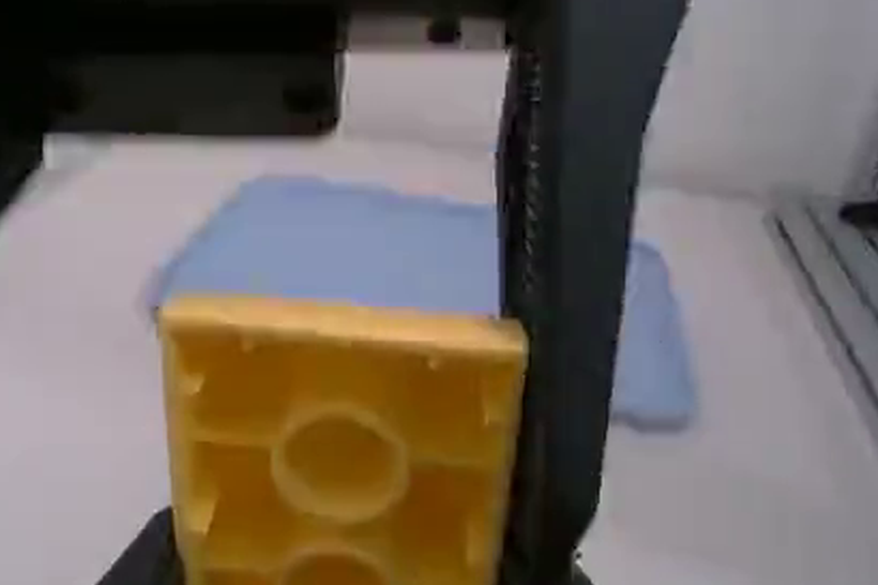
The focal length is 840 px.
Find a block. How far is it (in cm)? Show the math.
Location: (343, 436)
Edges: (175, 497), (501, 527)
Span in pixels = sqrt((501 - 175)^2 + (527 - 497)^2) = 327 px
Physical span ≈ 3.1 cm
Depth = focal length * physical span / span in pixels = 840 * 3.1 / 327 = 8.0 cm
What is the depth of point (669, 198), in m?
0.901
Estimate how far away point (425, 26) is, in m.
0.128
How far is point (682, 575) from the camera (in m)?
0.427
